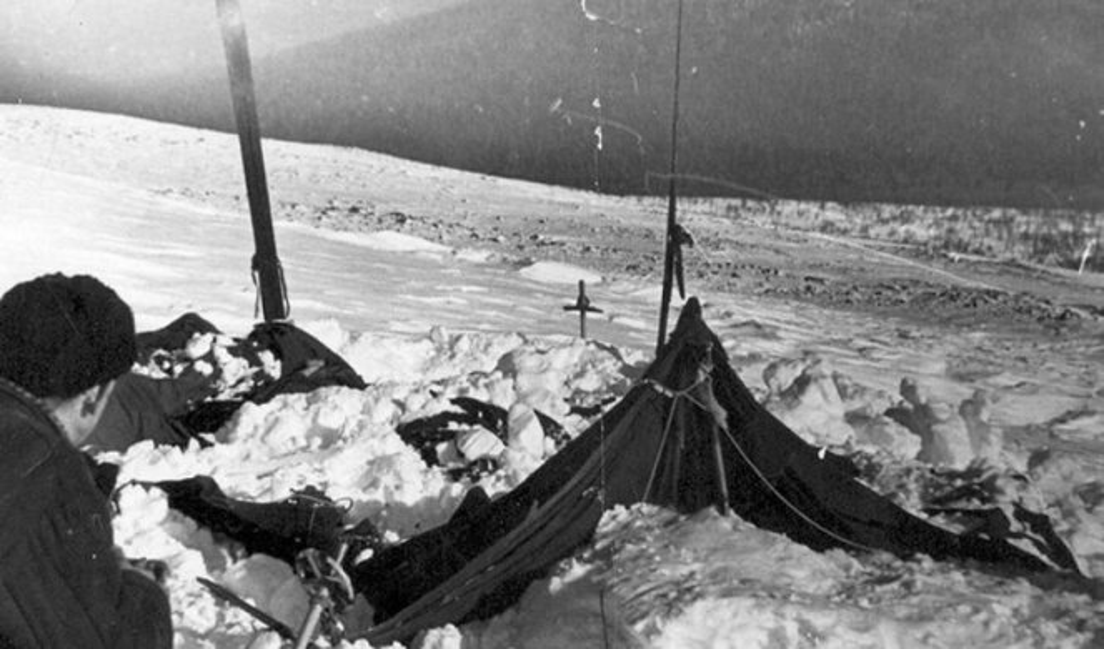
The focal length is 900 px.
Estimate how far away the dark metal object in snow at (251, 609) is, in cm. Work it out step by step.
Edge pixels: (196, 578), (295, 637)
True size ≈ 41.3 cm
Size in the image = sqrt((295 - 196)^2 + (637 - 578)^2) = 115 px
Distance from the camera = focal length * true size / size in the image = 900 * 41.3 / 115 = 323.2 cm
